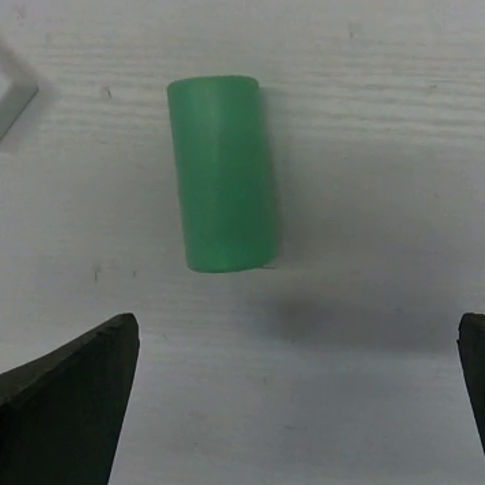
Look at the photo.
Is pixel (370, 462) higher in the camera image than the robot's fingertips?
No
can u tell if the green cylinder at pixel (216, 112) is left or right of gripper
Left
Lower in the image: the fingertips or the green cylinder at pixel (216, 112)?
The fingertips
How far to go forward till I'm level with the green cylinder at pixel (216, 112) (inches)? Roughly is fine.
2 inches
